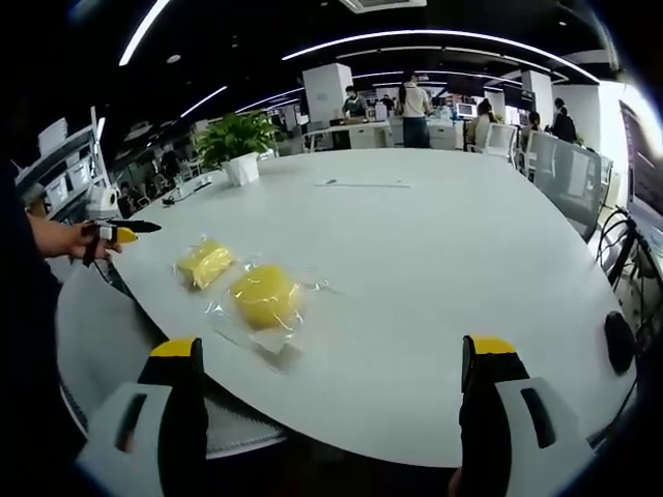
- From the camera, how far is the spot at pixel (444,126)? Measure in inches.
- Approximately 92.8 in.
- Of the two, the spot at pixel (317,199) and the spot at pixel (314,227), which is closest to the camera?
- The spot at pixel (314,227), it seems.
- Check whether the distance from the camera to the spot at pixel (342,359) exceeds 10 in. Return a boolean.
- false
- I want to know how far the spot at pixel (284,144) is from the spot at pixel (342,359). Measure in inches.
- About 240.1 in, straight-line.
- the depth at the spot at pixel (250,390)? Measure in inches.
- Roughly 6.6 in from the viewpoint.
